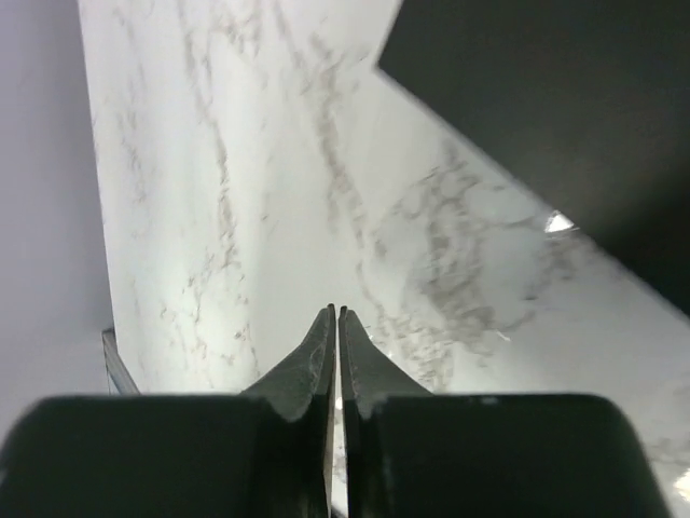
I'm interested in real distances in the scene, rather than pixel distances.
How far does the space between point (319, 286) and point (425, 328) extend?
2.45 inches

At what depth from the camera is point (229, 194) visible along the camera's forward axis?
0.817 feet

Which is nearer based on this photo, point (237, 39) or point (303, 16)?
point (303, 16)

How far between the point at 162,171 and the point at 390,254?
0.223 m

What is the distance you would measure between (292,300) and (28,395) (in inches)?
23.73

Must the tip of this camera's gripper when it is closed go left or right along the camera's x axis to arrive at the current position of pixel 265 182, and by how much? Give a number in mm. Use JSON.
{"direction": "left", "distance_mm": 38}

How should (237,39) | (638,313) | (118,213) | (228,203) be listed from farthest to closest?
(118,213), (228,203), (237,39), (638,313)

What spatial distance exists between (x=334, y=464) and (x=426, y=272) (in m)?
0.078

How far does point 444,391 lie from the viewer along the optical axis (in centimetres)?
16.3

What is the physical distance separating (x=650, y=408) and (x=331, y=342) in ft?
0.287

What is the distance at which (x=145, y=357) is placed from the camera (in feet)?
1.590

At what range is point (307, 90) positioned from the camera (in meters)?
0.179

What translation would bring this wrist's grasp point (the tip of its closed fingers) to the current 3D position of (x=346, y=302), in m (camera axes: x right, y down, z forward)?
(0.004, -0.001, 0.045)

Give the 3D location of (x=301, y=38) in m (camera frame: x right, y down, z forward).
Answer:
(-0.017, -0.092, 0.174)

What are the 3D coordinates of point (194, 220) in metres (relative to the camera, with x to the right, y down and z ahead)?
(-0.103, -0.027, 0.292)

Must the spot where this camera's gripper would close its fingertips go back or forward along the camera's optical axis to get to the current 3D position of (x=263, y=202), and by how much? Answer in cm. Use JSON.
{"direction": "forward", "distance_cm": 7.5}

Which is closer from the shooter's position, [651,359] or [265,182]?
[651,359]

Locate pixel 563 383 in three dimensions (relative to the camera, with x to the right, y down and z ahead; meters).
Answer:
(0.067, 0.038, 0.128)

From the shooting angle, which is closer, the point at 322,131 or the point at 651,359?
the point at 651,359

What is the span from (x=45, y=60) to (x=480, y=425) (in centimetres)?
52.2

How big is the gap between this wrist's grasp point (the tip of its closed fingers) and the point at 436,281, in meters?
0.038

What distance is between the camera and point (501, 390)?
0.144 meters

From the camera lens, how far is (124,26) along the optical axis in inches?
11.85

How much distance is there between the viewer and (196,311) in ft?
1.088

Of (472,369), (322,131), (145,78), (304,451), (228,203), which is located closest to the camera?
(304,451)

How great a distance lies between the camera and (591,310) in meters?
0.117

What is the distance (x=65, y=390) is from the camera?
64.7cm
